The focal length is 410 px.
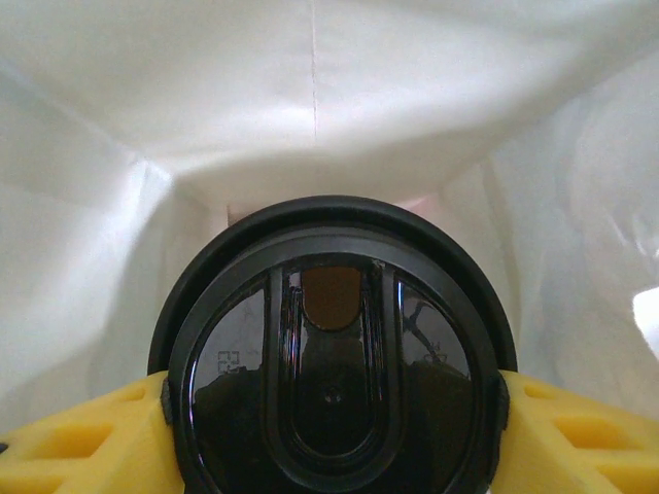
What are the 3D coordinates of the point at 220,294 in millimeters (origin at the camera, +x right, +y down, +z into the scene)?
(-22, 10, 82)

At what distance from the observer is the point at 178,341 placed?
3.25 inches

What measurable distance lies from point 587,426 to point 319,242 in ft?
0.193

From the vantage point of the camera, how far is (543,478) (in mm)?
68

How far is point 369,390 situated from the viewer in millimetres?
85

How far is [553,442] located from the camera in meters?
0.065

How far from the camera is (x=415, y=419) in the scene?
8.4 cm

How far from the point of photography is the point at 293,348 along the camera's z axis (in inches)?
3.35

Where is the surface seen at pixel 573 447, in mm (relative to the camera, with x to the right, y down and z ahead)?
(37, 31, 62)

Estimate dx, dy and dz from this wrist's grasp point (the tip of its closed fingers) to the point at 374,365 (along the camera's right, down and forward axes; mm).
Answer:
(8, -10, -8)

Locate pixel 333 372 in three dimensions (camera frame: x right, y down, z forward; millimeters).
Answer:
(1, 27, 86)

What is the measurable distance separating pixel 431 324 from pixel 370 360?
1.5 cm

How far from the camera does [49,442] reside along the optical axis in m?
0.068

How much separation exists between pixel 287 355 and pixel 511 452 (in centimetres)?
4.8

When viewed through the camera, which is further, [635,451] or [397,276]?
[397,276]

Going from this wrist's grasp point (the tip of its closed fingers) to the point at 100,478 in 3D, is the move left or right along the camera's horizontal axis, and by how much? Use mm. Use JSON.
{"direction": "left", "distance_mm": 35}

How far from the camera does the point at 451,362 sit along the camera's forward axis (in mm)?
86

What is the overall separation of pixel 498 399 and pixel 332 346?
0.037 metres

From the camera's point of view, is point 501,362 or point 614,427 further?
point 501,362

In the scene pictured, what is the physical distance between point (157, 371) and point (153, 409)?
19 mm

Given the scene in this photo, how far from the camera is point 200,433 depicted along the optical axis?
0.080 m

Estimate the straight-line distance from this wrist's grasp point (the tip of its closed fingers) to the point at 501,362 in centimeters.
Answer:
4.0
